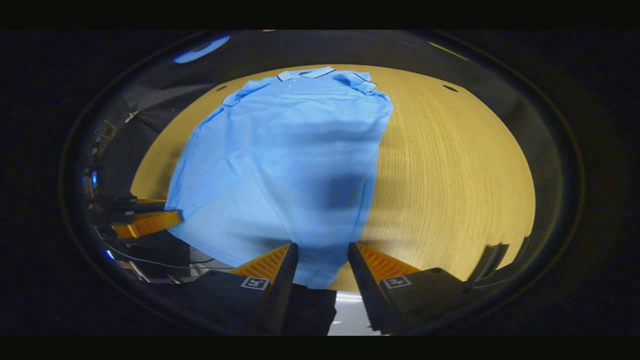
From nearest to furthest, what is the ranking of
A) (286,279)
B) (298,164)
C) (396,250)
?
(286,279)
(396,250)
(298,164)

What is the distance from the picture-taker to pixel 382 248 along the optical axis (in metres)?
0.15

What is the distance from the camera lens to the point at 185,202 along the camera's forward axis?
0.20 metres

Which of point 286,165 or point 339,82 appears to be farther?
point 339,82

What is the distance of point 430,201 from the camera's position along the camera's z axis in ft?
0.52

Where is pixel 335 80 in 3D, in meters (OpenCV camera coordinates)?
(0.037, -0.291, 0.317)

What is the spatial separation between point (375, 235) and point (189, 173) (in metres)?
0.34

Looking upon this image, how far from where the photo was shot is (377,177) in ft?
0.60

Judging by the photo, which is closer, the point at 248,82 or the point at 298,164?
the point at 298,164

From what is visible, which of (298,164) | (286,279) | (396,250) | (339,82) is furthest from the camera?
(339,82)

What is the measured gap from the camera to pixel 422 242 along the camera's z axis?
0.14 metres

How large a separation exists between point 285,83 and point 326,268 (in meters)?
0.47

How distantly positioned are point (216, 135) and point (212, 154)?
0.07 meters

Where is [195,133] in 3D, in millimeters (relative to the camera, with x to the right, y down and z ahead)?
(-333, -152, 310)

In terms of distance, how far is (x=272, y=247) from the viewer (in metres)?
0.16

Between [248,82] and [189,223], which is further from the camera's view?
[248,82]

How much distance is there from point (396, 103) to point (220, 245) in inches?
15.55

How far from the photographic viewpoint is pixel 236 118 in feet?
0.97

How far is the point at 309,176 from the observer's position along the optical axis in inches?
7.82

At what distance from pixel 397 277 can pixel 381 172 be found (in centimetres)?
14.3

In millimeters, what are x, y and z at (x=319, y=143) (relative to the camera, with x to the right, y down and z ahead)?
(-2, -66, 222)

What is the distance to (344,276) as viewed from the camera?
143 millimetres

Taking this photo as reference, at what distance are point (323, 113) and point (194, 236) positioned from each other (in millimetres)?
313
